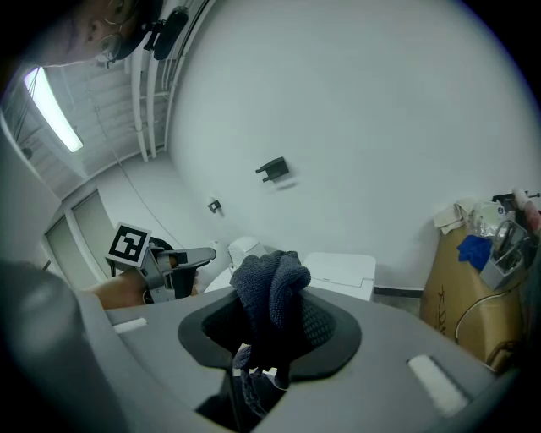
Which is nearer to us in this shot, the dark cloth at (x=270, y=295) or the point at (x=173, y=230)?
Answer: dark cloth at (x=270, y=295)
Is the point at (x=265, y=103) further away from the camera than the point at (x=267, y=269)? (yes/no)
Answer: Yes.
What's the range from the camera to the point at (x=330, y=238)? (in millimetres)
Answer: 778
How far is the point at (x=173, y=230) from the dark cloth at (x=270, y=295)? (in millimetres)
Answer: 2728
How far is the point at (x=234, y=108) from me, looking through this camera? (in millimetres)
Answer: 680
Tell me the distance between the camera and the point at (x=319, y=167). (in millimetres)
Answer: 594
what is distance of the point at (x=333, y=254) to the camera
(in millimetres)
Answer: 685
